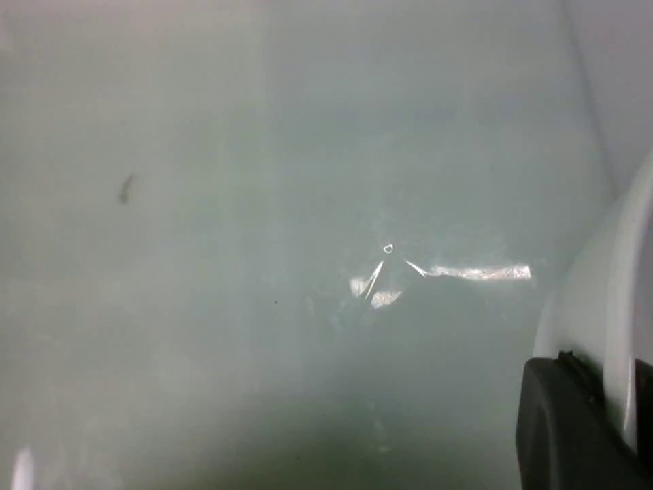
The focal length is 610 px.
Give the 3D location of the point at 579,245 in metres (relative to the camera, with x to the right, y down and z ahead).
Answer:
(0.119, 0.000, 0.285)

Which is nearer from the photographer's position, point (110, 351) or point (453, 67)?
point (110, 351)

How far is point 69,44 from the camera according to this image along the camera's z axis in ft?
0.959

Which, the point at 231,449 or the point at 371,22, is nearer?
the point at 231,449

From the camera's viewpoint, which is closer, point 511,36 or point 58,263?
point 58,263

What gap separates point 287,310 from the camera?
0.266m

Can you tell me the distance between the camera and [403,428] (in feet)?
0.840

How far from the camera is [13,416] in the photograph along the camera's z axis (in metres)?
0.247

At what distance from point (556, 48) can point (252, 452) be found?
24.4 cm

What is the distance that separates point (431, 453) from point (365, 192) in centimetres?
11.8

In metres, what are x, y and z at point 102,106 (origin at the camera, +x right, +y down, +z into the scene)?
(-0.102, -0.063, 0.285)

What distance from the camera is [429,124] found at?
0.296 m

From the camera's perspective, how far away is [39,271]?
26.3cm

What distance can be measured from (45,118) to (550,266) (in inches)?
9.37

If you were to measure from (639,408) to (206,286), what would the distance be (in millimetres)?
199

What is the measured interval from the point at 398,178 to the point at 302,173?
0.045 meters

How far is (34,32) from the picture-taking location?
29.3 cm

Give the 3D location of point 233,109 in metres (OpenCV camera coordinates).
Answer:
(-0.043, -0.063, 0.290)

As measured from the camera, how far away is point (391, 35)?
30.8 cm

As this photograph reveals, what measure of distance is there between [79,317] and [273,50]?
5.96 inches

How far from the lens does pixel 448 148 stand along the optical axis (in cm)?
29.3
